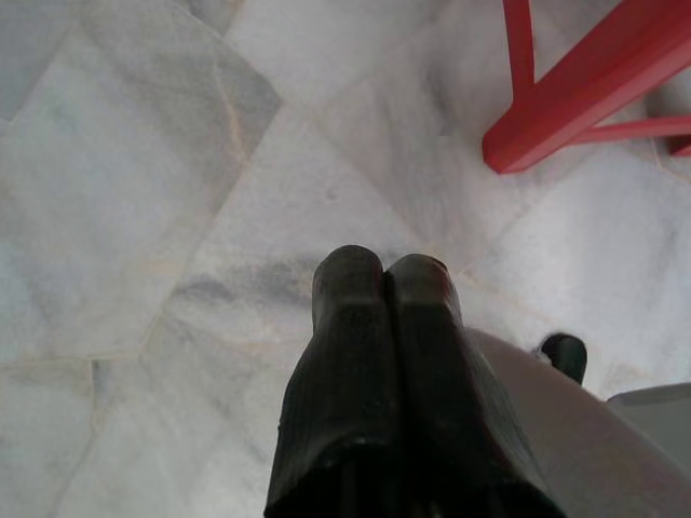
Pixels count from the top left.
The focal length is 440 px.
Operator: Pixel (481, 153) — depth?
(a) 65.8 cm
(b) 638.7 cm
(c) 140.3 cm
(d) 299.3 cm
Robot: (a) 65.8 cm
Operator: Pixel (257, 459) — depth?
(a) 30.9 cm
(b) 64.3 cm
Robot: (b) 64.3 cm
Operator: Pixel (565, 77) — depth?
(a) 46.0 cm
(b) 25.6 cm
(c) 7.9 cm
(d) 14.2 cm
Robot: (a) 46.0 cm
Operator: Pixel (579, 302) — depth?
(a) 65.2 cm
(b) 33.7 cm
Robot: (a) 65.2 cm
Operator: Pixel (188, 326) — depth?
(a) 64.6 cm
(b) 41.7 cm
Robot: (a) 64.6 cm
